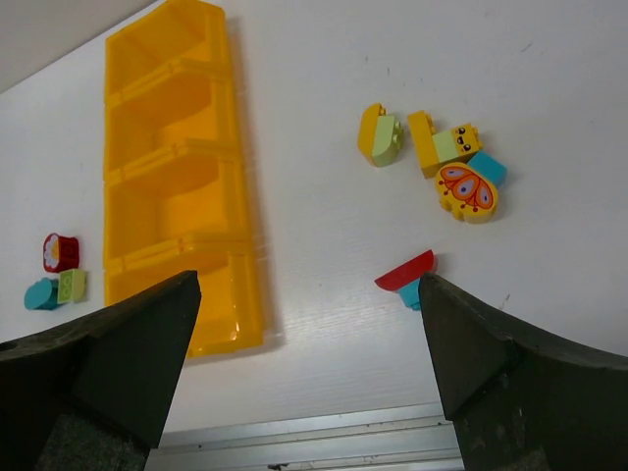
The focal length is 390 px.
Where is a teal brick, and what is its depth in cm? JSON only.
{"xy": [488, 167], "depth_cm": 36.2}
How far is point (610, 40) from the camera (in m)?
0.373
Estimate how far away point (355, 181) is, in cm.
44.7
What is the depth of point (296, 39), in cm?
52.7
